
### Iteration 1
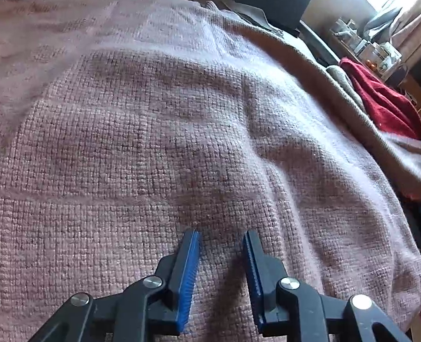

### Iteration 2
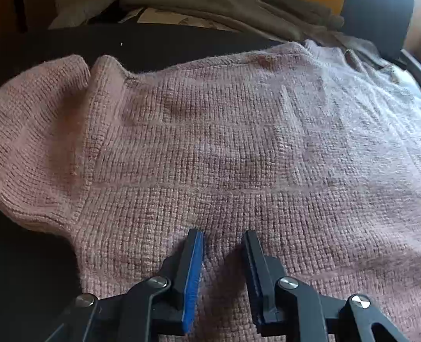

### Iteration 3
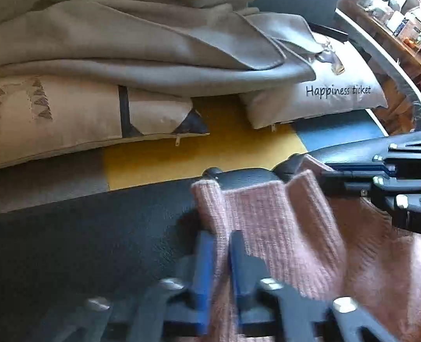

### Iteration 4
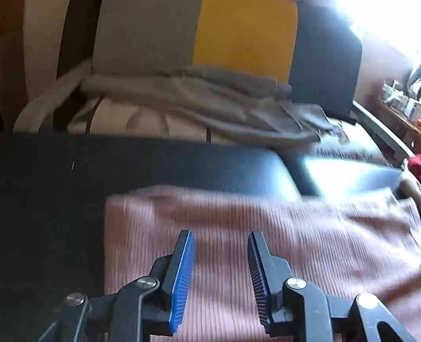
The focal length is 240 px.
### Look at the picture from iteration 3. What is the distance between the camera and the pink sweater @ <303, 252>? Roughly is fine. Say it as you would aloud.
Thirteen centimetres.

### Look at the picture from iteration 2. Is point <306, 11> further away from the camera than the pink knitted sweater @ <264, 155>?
Yes.

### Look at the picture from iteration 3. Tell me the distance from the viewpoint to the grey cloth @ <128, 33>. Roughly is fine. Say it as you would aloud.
Thirty centimetres.

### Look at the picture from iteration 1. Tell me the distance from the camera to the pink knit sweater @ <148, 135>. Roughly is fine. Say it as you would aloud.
Fifteen centimetres.

